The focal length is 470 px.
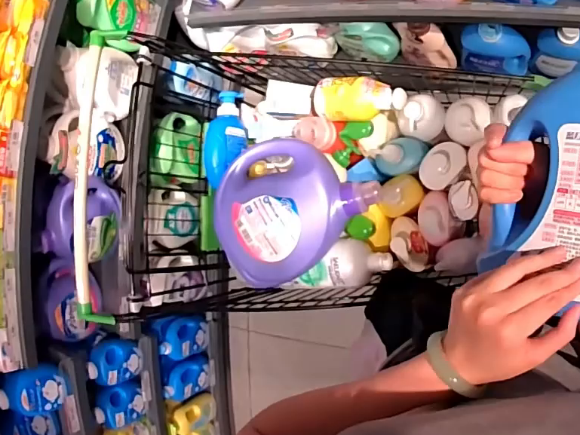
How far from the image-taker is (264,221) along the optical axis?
32.21 inches

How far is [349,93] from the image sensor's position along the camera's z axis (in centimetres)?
79.3

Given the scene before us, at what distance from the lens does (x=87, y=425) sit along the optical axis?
1.078 metres

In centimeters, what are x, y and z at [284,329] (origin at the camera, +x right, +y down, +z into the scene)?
(-3.9, 41.3, 170.7)

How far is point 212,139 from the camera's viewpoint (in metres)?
0.925

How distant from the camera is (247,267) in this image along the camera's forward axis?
0.849 meters

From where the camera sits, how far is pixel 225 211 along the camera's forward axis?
843 mm

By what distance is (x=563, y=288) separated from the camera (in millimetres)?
298

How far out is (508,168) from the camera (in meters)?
0.372

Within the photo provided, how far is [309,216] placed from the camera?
80.4cm
